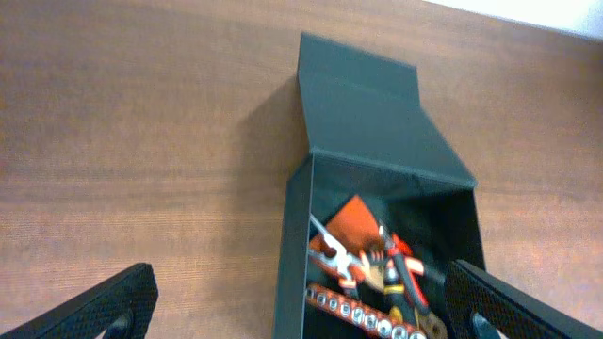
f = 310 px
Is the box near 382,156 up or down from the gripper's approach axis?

Move the gripper down.

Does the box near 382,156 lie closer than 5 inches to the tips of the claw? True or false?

false

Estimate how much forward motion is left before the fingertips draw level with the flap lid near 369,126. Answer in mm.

About 275 millimeters along the axis.

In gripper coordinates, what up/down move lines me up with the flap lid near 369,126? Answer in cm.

The gripper should go 4.0 centimeters down.

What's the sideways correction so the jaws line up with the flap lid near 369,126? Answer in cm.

That's 7.9 centimeters right.

